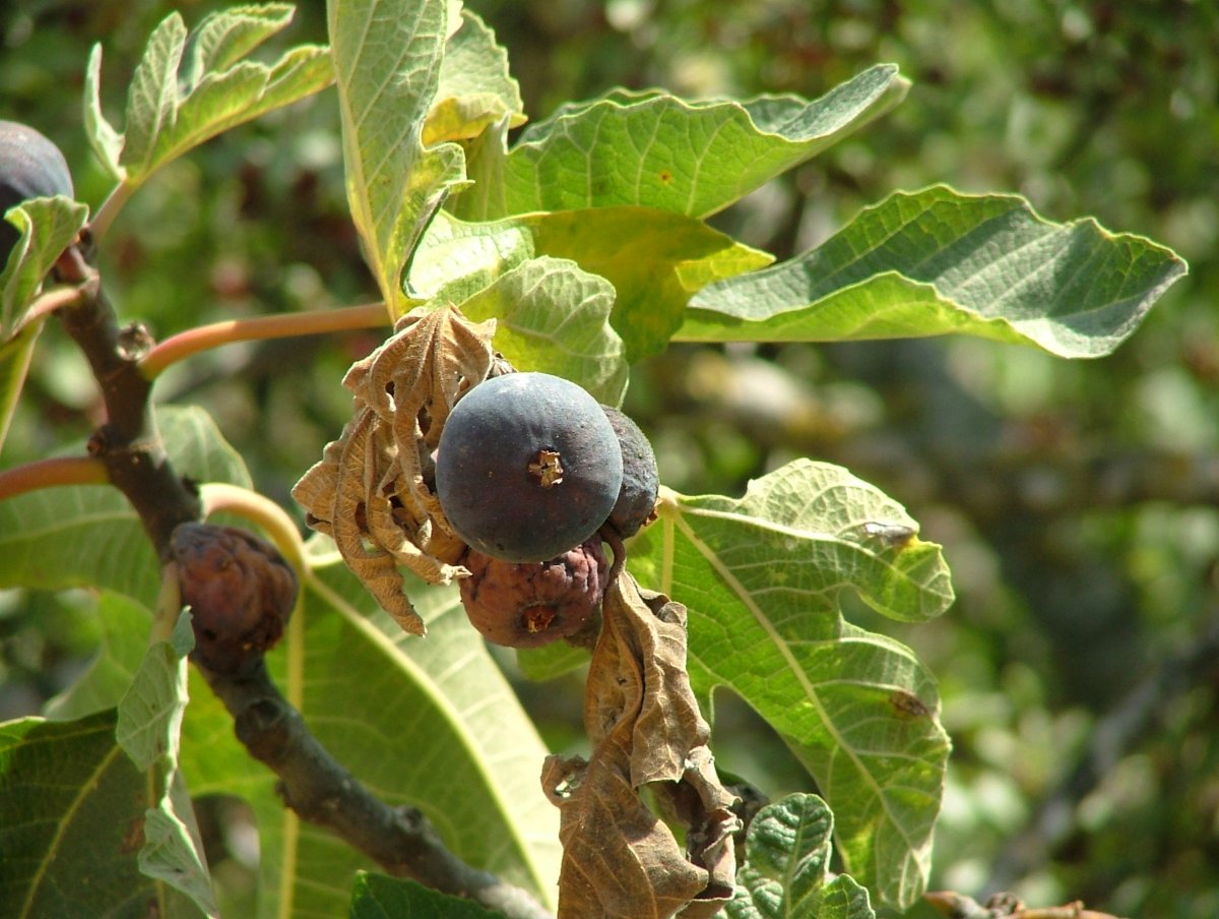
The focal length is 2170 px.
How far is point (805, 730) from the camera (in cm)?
48.8
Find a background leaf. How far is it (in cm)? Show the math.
Position in the image: (949, 281)
Opposite edges: (693, 299), (1182, 266)
Span in pixels = √((1182 − 693)² + (299 − 266)²) = 490 px
True span ≈ 11.2 cm
Depth = focal length × true span / span in pixels = 2170 × 11.2 / 490 = 49.6 cm
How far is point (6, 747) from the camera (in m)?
0.502
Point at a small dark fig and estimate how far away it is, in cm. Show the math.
Position in the image: (526, 467)
Opposite edges: (493, 557), (561, 378)
Span in pixels = √((561 − 493)² + (557 − 378)²) = 191 px
True span ≈ 3.4 cm
Depth = focal length × true span / span in pixels = 2170 × 3.4 / 191 = 38.6 cm
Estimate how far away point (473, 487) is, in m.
0.389
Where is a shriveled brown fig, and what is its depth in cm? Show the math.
Position in the image: (232, 594)
Opposite edges: (209, 524), (252, 664)
Span in pixels = √((252 − 209)² + (664 − 524)²) = 146 px
True span ≈ 3.3 cm
Depth = focal length × true span / span in pixels = 2170 × 3.3 / 146 = 49.0 cm
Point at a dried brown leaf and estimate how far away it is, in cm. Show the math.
Position in the image: (397, 457)
Opposite edges: (368, 588), (432, 311)
Span in pixels = √((432 − 368)² + (588 − 311)²) = 284 px
True span ≈ 5.3 cm
Depth = focal length × true span / span in pixels = 2170 × 5.3 / 284 = 40.5 cm
